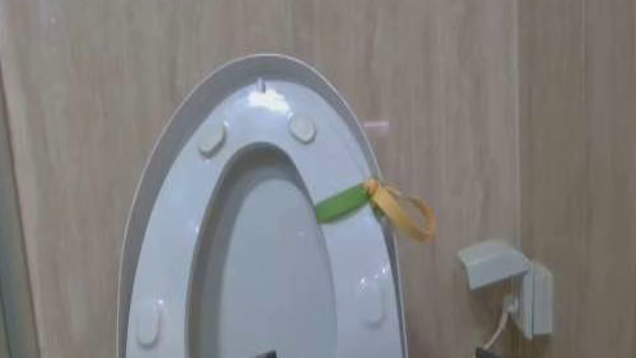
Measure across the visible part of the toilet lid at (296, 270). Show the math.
Physical size ≈ 37.1 cm
Opposite edges: (119, 286), (395, 262)
Apparent size = √((395 − 119)² + (286 − 262)²) = 277 px
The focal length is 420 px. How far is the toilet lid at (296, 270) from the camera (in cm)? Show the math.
Distance from the camera = focal length × physical size / apparent size = 420 × 37.1 / 277 = 56.3 cm
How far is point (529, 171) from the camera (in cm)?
84.8
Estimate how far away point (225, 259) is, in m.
0.618
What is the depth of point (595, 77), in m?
0.608
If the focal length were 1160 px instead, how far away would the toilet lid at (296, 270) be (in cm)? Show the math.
Distance from the camera = focal length × physical size / apparent size = 1160 × 37.1 / 277 = 155.4 cm
